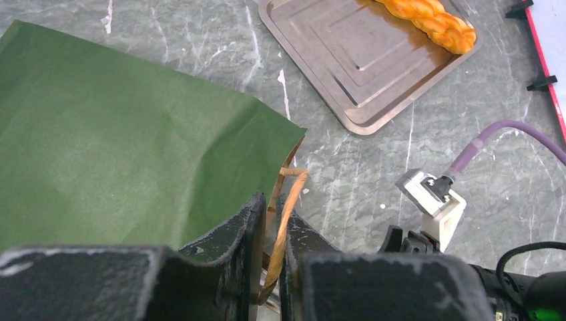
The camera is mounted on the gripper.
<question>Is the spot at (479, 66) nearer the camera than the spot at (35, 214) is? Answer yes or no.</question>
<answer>no</answer>
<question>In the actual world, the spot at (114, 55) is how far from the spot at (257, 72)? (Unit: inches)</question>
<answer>It comes to 7 in.</answer>
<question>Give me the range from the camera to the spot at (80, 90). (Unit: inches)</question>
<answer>The camera is 13 in from the spot at (80, 90).</answer>
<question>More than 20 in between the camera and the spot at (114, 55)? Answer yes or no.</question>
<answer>no</answer>
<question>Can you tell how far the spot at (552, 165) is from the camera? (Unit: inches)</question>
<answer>It's roughly 19 in from the lens.</answer>
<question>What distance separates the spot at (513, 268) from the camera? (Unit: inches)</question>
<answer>Maybe 17 in.</answer>
